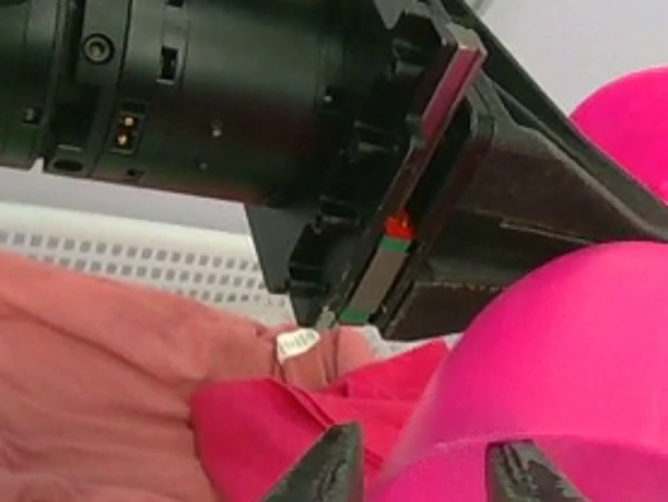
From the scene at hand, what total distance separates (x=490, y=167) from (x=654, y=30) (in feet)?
1.635

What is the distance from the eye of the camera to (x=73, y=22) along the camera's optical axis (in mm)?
187

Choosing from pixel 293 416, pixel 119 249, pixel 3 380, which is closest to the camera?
pixel 3 380

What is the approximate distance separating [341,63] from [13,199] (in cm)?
51.4

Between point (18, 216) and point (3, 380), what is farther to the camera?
point (18, 216)

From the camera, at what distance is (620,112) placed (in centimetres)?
25.6

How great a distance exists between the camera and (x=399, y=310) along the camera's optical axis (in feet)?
0.718

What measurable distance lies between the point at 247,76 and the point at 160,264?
476 mm

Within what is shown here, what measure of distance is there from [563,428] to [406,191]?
7.5 cm

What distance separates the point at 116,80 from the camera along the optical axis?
0.190 meters

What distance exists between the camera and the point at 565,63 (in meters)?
0.692

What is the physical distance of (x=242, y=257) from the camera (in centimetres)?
68.9

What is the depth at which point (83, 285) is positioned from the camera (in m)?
0.612

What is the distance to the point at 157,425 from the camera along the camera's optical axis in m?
0.599

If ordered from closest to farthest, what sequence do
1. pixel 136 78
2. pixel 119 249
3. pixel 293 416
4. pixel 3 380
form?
pixel 136 78, pixel 3 380, pixel 293 416, pixel 119 249

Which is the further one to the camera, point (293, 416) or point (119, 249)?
point (119, 249)

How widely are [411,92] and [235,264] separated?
51.0 cm

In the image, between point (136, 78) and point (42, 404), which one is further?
point (42, 404)

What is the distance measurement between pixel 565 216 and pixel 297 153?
0.200 feet

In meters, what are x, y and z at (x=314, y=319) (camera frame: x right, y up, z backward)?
(-0.004, -0.016, -0.222)

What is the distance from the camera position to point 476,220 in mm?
206

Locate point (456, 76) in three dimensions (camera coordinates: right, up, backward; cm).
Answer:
(2.4, 3.4, -18.4)

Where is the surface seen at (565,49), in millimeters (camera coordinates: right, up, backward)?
(170, 147, -692)
